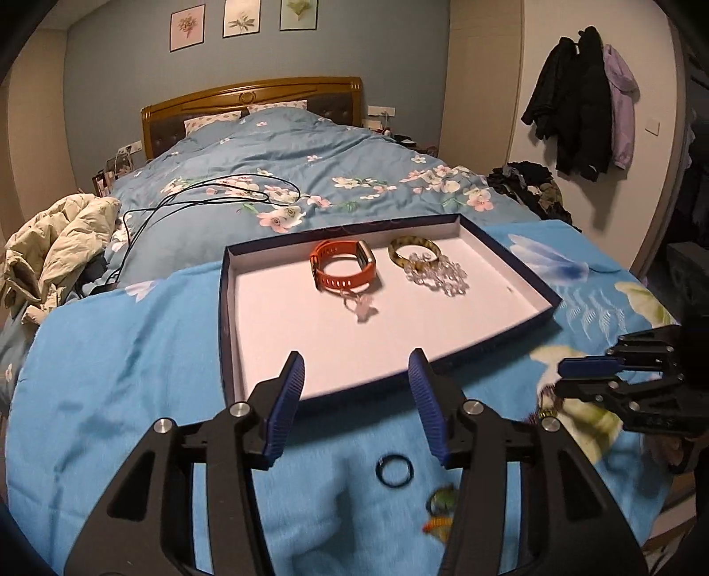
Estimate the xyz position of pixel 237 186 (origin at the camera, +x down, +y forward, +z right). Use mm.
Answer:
(-271, 657, -321)

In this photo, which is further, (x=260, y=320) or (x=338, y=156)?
(x=338, y=156)

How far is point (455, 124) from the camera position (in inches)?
81.05

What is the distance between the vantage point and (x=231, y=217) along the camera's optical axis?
47.9cm

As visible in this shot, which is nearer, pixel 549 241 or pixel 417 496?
pixel 417 496

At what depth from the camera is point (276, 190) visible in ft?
2.452

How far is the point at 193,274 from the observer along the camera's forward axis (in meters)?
0.269

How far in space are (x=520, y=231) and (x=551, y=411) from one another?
324mm

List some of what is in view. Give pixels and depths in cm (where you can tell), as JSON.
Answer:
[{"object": "tortoiseshell bangle", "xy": [415, 251]}, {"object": "beige jacket", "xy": [57, 240]}, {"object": "crystal bracelet", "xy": [438, 275]}, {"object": "green hair tie", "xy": [442, 496]}, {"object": "pink charm", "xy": [360, 309], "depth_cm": 23.3}, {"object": "dark-rimmed tray", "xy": [228, 305], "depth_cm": 21.3}]

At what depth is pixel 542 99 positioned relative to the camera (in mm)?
1019

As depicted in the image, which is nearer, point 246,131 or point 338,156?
point 338,156

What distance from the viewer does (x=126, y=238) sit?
52.7 centimetres

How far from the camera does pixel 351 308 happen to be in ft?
0.792

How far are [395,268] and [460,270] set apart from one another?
76mm

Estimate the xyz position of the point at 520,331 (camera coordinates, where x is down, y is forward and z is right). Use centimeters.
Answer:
(3.8, 20.3, 14.2)

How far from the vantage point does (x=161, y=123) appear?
1.425 m

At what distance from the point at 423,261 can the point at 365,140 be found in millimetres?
1148

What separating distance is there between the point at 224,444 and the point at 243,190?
0.716 meters
